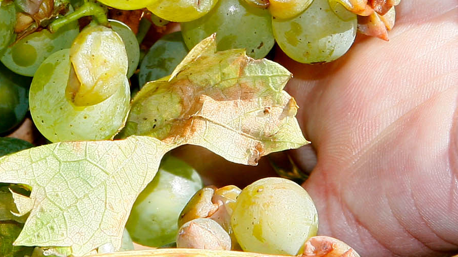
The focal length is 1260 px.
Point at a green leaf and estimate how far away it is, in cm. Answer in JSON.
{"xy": [78, 190], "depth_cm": 19.3}
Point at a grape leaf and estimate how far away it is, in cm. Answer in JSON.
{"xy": [220, 106], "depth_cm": 20.3}
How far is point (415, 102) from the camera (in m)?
0.21
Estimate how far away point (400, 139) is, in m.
0.21
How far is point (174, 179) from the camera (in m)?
0.21
